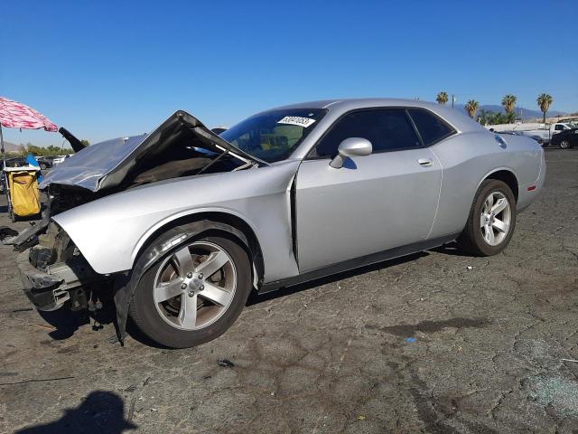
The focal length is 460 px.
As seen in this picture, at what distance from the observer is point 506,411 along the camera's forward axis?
2197mm

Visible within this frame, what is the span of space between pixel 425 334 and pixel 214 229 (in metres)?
1.56

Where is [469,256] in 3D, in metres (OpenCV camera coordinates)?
(1.87, 0.41, 4.74)

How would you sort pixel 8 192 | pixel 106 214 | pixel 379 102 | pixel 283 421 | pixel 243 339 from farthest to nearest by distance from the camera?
pixel 8 192
pixel 379 102
pixel 243 339
pixel 106 214
pixel 283 421

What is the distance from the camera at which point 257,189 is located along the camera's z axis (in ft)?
10.0

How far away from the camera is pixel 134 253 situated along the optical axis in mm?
2598

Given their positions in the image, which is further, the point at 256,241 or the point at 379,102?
the point at 379,102

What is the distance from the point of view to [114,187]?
2.97 m

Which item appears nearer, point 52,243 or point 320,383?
point 320,383

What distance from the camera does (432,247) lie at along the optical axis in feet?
13.7

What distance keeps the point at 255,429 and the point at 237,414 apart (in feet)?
0.49

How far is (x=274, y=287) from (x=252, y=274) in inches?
7.4

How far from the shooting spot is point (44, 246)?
323 centimetres

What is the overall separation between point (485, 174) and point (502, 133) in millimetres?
782

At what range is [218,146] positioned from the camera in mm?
3131

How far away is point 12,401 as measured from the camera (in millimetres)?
2410

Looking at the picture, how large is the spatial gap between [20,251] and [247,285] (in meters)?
1.73

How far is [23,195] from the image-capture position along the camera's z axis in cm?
874

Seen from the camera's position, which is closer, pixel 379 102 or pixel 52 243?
pixel 52 243

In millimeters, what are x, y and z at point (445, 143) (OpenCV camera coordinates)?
(1423, -669, 4156)

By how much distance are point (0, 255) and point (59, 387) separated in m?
3.85

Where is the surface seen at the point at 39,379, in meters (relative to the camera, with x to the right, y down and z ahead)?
(-1.44, 0.93, 2.64)

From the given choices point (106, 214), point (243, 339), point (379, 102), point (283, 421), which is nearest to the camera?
point (283, 421)
